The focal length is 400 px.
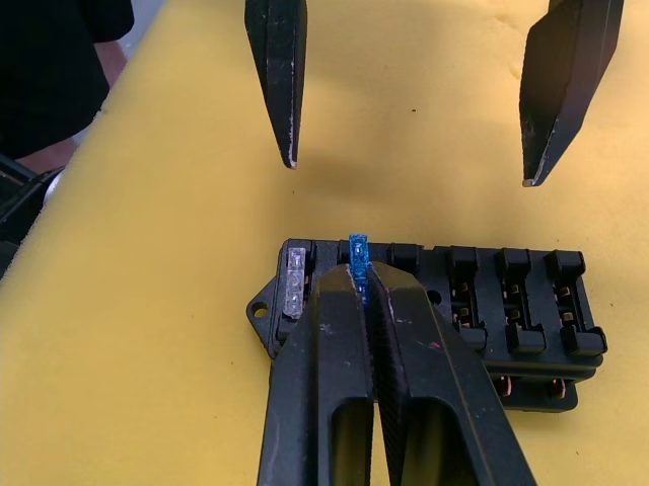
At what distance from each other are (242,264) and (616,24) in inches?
5.00

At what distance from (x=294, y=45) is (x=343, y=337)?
8.2cm

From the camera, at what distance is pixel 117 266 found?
0.138m

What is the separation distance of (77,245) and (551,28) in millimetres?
166

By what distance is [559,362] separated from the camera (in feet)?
0.347

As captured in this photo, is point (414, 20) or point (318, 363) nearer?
point (318, 363)

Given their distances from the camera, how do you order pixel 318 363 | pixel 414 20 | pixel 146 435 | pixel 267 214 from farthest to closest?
1. pixel 414 20
2. pixel 267 214
3. pixel 146 435
4. pixel 318 363

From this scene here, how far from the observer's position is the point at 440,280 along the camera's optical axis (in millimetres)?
118

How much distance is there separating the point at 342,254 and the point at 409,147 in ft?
0.204

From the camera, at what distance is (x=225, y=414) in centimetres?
11.8

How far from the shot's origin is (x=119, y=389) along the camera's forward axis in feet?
0.398

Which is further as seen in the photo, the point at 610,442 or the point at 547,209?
the point at 547,209

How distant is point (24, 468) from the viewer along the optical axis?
112mm

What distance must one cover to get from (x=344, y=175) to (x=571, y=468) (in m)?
0.116

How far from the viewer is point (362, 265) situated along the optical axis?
0.105 m

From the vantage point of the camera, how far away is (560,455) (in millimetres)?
115

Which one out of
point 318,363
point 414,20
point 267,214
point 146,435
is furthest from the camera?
point 414,20

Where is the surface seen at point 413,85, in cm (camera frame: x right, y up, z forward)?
(3.8, 6.9, 17.2)

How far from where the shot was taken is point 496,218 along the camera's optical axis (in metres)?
0.146

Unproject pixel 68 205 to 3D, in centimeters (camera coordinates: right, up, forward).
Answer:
(-9.5, 1.5, 14.9)

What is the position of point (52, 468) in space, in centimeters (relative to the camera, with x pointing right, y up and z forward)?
(-7.6, -6.2, 11.2)

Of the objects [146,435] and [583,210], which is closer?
[146,435]

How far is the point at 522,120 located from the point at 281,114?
73 mm
